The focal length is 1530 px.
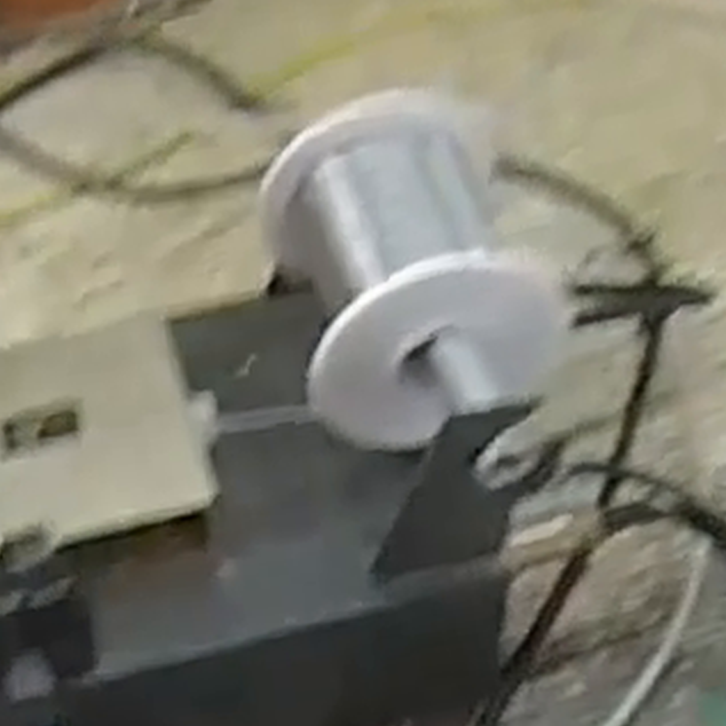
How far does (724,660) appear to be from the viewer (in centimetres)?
44.7

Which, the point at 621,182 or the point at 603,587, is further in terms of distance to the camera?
the point at 621,182

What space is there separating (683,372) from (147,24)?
0.857 feet

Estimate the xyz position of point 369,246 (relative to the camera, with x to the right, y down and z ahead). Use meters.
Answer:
(0.001, -0.029, 0.394)

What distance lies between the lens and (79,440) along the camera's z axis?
384 mm

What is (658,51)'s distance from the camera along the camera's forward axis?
2.004 feet

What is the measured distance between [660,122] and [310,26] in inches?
5.73

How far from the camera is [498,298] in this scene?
1.235ft

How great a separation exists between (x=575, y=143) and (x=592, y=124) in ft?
0.04

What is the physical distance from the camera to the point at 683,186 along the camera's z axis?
56.6cm

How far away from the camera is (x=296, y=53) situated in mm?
620

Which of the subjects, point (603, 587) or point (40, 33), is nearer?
point (603, 587)

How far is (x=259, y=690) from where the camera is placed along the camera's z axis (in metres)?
0.43

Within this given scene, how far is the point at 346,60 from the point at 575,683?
28.2cm

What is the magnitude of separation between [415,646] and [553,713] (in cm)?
4.3

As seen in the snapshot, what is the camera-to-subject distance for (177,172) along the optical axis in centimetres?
56.6

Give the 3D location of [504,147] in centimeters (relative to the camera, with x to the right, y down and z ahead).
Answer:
(5.2, -8.0, 58.4)

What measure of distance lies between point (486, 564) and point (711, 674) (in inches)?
3.70

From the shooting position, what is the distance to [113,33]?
62.1cm

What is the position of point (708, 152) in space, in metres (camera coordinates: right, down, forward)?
(0.126, -0.077, 0.582)
